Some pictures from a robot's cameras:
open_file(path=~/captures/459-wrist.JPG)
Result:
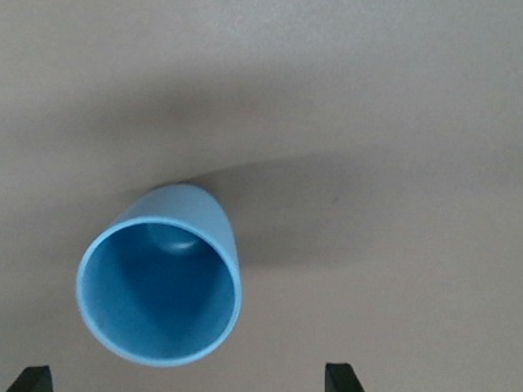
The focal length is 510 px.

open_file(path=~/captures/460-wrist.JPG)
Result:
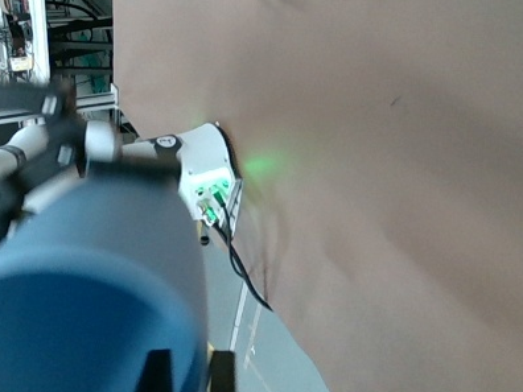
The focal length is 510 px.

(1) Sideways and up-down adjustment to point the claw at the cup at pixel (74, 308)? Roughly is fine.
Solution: Left by 45 mm / up by 12 mm
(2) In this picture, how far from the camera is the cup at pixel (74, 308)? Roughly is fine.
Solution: 195 mm
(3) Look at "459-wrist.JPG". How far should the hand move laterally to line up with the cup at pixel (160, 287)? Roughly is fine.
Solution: Left by 26 mm
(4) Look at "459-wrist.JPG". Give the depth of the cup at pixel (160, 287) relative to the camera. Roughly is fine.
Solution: 314 mm
